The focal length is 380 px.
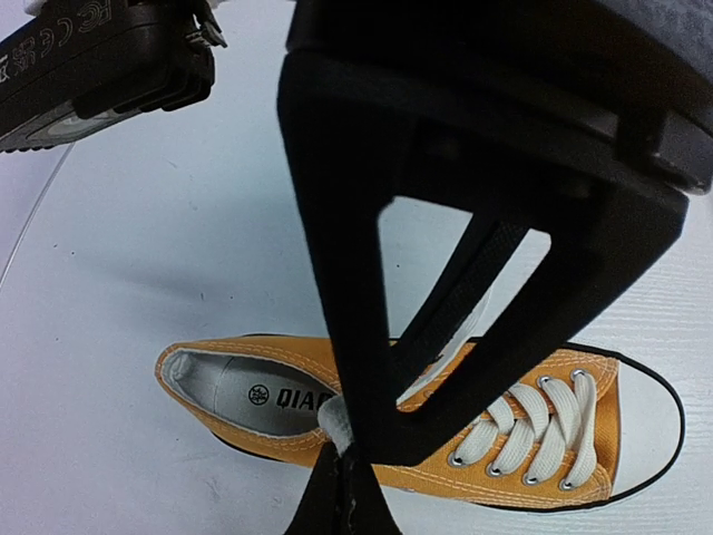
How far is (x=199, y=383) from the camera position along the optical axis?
0.18 m

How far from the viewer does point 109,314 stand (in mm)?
264

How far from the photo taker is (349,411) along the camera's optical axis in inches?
2.77

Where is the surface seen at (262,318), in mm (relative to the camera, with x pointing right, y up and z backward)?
(-53, -36, -232)

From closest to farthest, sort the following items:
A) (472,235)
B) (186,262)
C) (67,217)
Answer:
(472,235) < (186,262) < (67,217)

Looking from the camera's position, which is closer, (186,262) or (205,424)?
(205,424)

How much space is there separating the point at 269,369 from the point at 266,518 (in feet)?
0.29

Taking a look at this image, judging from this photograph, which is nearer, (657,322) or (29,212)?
(657,322)

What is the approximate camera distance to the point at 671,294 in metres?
0.17

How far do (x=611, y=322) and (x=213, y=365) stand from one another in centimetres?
22.5

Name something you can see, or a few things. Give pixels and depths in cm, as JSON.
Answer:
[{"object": "shoe", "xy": [524, 440], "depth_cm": 12.3}]

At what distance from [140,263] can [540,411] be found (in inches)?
11.50

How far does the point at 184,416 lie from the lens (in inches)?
8.42

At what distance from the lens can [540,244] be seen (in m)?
0.21

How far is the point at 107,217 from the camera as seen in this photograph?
1.039ft

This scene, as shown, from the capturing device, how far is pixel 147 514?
0.615 ft

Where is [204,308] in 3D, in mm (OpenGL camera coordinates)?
(-97, -32, -245)

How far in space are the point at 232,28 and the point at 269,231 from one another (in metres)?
0.35
